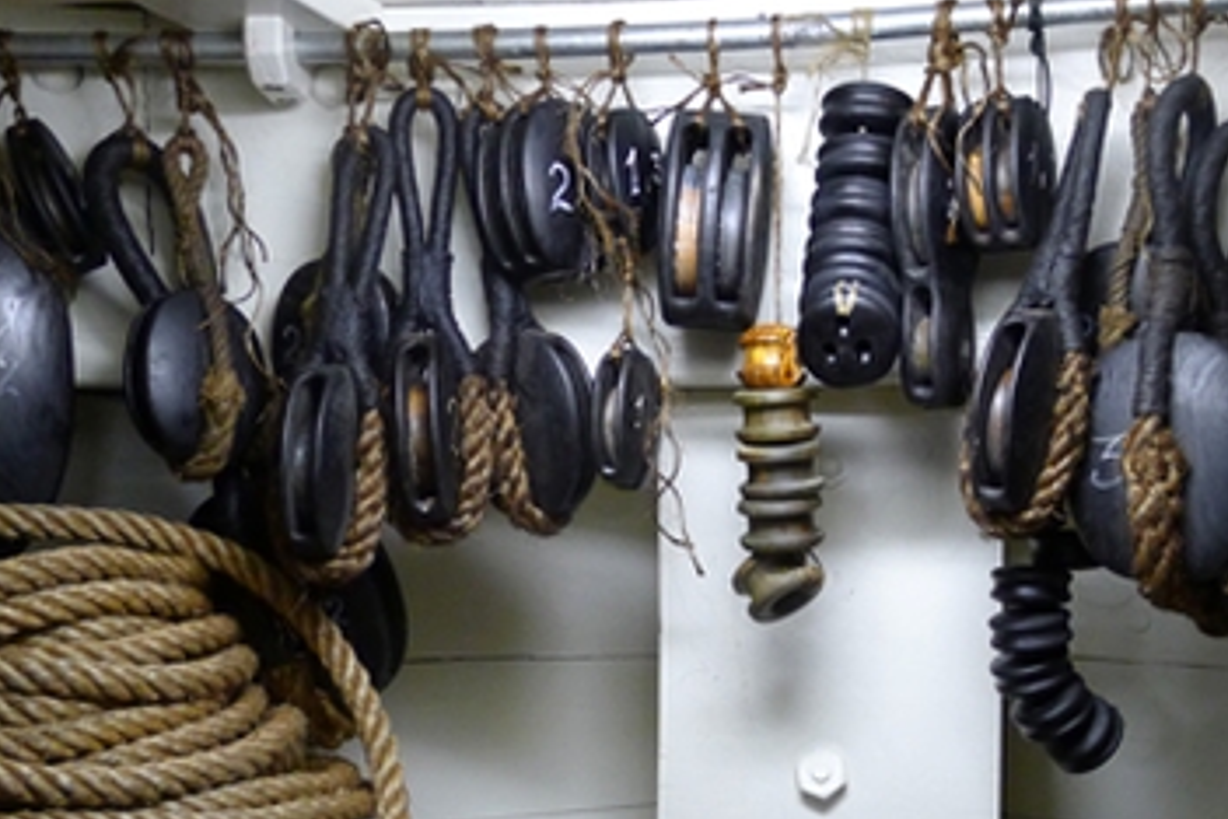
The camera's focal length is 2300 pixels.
**What is the distance between the camera and pixel (x=1163, y=764)? In m, please. Leave out the unit.**
2.81

**Say the depth of the black pulley block at pixel (x=425, y=323). In m, please. Leave out the unit.**
2.42

**Order pixel (x=159, y=152) and pixel (x=1, y=680) by distance to the camera: which is closest?**
pixel (x=1, y=680)

**Camera-to-pixel (x=1068, y=484) range? In m, please. Leave out the unit.**
2.27

**How far is the black pulley block at pixel (x=425, y=323) to pixel (x=159, y=152)? In m, please. Leave out the unit.**
0.36

**Quick check: how far is pixel (x=1163, y=764) from pixel (x=1068, y=484)? In m, please. Leave out the unit.**
0.65

